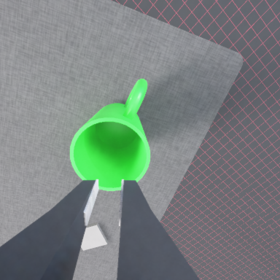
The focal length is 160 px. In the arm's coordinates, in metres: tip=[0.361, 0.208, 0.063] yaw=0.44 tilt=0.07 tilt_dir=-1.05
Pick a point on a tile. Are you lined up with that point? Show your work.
Tile: at (93, 237)
Where the gripper would land: (120, 125)
Error right in the picture ≈ -0.052 m
Error up in the picture ≈ -0.215 m
Picture right, in the arm's axes = (cos(yaw), sin(yaw)) = (cos(0.44), sin(0.44)) = (0.905, 0.426)
Picture up, in the arm's axes = (-sin(yaw), cos(yaw)) = (-0.426, 0.905)
Move = error right × picture right + error up × picture up = -0.052 × (0.905, 0.426) + (-0.215) × (-0.426, 0.905) = (0.045, -0.217) m
Target = tip + move = (0.361, 0.208) + (0.045, -0.217) = (0.406, -0.009) m
Length of the move = √(0.045² + (-0.217)²) = 0.222 m
Lined up (within 0.02 m)? 0.222 ≥ 0.02, so no
